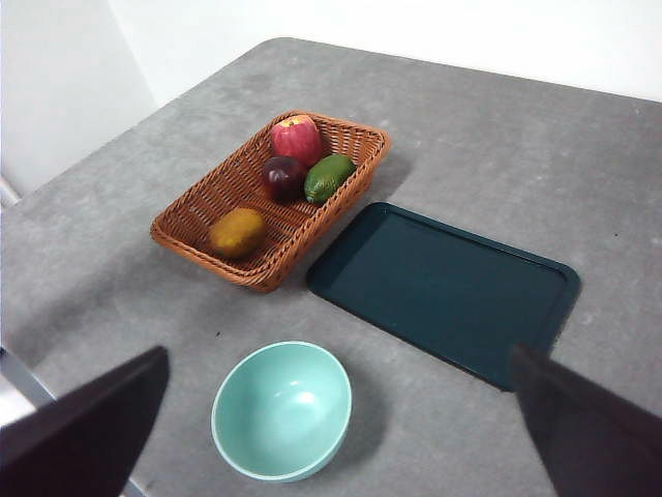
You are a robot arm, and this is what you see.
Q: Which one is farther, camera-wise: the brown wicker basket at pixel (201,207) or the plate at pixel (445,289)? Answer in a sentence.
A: Of the pair the brown wicker basket at pixel (201,207) and the plate at pixel (445,289), the one farther out is the brown wicker basket.
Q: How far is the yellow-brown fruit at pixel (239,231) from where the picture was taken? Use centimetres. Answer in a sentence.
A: Along the camera's viewing axis, the yellow-brown fruit at pixel (239,231) is 55 cm out.
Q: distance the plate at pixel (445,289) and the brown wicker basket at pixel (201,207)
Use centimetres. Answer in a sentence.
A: A straight line from the plate at pixel (445,289) to the brown wicker basket at pixel (201,207) would be 33 cm long.
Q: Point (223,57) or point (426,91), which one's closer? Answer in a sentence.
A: In the depth comparison of point (426,91) and point (223,57), the closer one is point (426,91).
